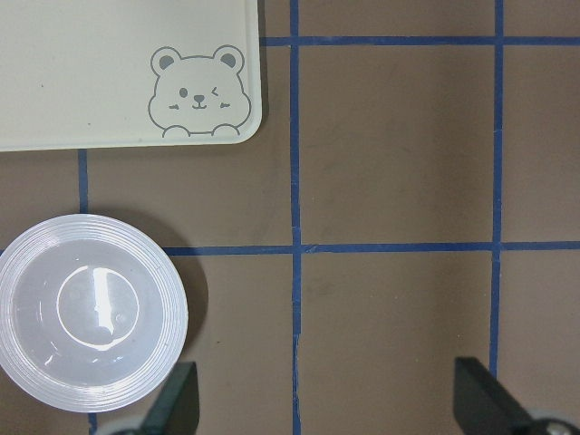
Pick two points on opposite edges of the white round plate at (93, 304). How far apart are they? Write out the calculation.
Real span ~ 22.2 cm
Edges: (93, 215), (93, 411)
Span in the image = 411 - 215 = 196 px
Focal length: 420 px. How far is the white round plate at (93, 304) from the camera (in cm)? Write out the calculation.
Depth = focal length * real span / span in the image = 420 * 22.2 / 196 = 47.6 cm
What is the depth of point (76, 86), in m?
0.48
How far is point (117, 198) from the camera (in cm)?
48.9
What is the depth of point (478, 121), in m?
0.49
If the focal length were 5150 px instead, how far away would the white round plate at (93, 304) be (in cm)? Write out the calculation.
Depth = focal length * real span / span in the image = 5150 * 22.2 / 196 = 583.3 cm
